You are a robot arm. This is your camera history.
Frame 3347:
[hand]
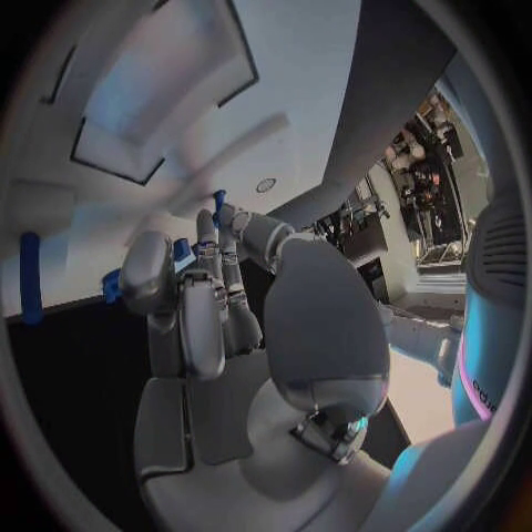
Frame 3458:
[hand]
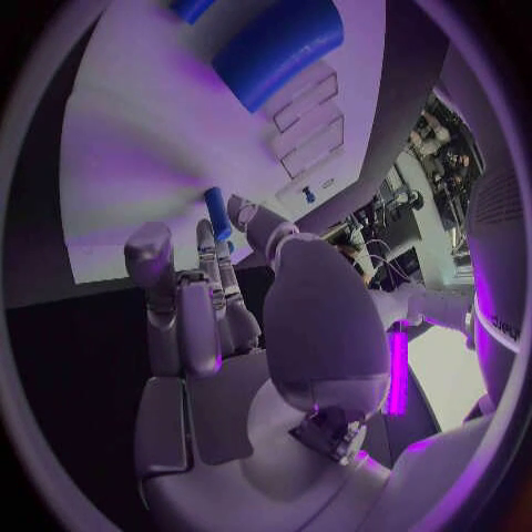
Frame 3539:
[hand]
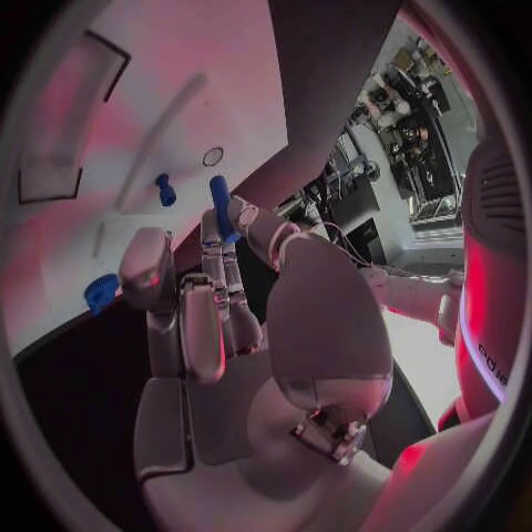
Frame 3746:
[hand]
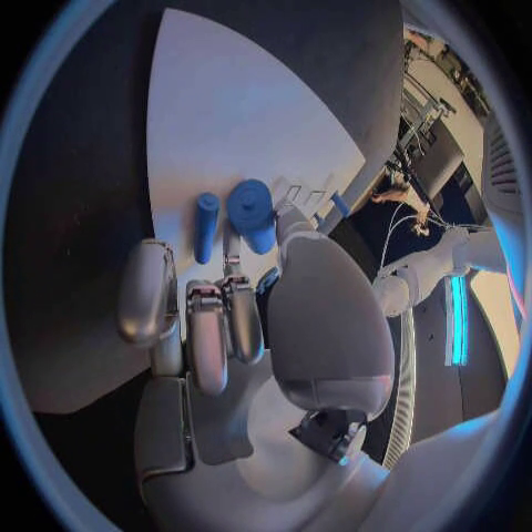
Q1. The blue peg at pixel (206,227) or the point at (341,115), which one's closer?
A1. The blue peg at pixel (206,227)

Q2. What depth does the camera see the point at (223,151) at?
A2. Roughly 7.7 cm

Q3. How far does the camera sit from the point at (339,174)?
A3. Roughly 21.2 cm

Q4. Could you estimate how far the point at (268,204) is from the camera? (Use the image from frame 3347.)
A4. Roughly 21.3 cm

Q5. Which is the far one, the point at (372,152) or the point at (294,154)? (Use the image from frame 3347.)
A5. The point at (372,152)

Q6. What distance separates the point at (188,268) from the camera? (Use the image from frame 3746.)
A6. Roughly 13.4 cm

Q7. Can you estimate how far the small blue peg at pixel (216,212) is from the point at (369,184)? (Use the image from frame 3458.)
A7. Roughly 46.1 cm

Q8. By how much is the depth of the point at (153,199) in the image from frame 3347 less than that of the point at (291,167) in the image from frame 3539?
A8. 21.1 cm

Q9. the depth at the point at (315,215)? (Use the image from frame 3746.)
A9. Roughly 25.1 cm

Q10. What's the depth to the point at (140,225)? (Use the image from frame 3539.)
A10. Roughly 13.0 cm

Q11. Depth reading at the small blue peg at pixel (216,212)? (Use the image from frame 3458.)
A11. Roughly 12.2 cm

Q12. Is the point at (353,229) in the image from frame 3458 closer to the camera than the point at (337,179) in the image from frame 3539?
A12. No

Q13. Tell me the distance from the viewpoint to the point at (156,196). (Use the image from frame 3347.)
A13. Roughly 9.2 cm

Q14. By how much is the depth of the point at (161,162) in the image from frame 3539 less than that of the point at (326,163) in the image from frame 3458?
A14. 8.6 cm

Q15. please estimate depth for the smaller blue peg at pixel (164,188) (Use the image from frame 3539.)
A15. Roughly 9.9 cm

